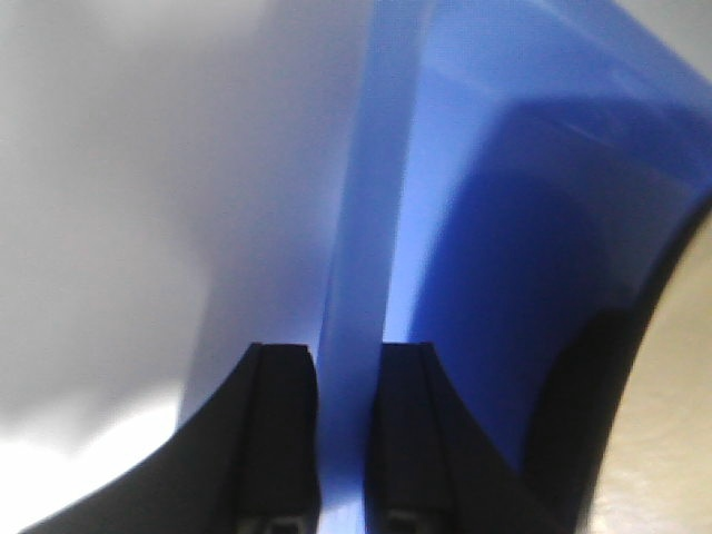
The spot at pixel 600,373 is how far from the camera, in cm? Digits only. 18.2
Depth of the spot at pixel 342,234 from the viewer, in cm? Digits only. 9.7
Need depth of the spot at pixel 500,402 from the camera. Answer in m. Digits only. 0.192
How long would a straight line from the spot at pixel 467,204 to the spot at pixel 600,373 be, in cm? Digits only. 7.1
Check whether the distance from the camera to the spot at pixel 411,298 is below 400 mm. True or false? True
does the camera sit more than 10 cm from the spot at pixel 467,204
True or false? True
